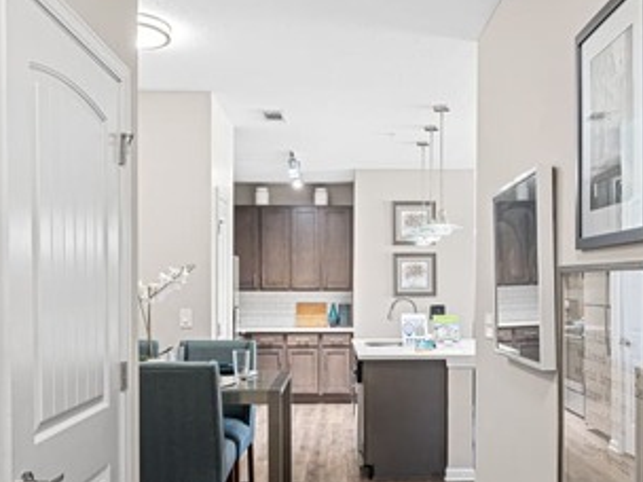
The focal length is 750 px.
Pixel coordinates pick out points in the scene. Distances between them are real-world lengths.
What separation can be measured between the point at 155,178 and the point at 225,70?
2.92 ft

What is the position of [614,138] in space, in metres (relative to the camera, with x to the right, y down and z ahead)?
(0.74, -0.26, 1.95)

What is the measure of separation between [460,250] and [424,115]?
2935mm

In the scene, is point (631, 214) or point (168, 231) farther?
point (168, 231)

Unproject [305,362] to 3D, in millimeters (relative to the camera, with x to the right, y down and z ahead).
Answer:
(-193, 1383, 8434)

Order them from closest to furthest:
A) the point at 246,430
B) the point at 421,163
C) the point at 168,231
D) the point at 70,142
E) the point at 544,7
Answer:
the point at 70,142, the point at 544,7, the point at 246,430, the point at 168,231, the point at 421,163

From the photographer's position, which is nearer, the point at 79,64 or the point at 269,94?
the point at 79,64

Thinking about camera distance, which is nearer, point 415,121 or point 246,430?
point 246,430

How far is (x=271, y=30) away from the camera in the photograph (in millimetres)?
3697

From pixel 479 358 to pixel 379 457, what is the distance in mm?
1529

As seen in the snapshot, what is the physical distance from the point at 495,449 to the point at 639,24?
2.21 meters

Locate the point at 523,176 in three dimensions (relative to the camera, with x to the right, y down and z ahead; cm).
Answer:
(75, -24, 286)

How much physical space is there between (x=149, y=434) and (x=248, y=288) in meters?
5.89

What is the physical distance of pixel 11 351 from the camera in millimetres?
1452

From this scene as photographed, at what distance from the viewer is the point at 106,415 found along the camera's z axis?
2.10 metres

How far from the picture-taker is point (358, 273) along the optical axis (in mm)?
8280

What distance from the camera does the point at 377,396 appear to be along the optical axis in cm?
508

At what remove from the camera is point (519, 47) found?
120 inches

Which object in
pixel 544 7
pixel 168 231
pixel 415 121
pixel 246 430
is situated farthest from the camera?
pixel 415 121

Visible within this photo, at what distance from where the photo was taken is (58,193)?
68.0 inches

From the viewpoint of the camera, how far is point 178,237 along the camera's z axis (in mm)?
4763

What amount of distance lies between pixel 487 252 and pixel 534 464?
1257 millimetres

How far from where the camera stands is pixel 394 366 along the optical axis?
5.07m
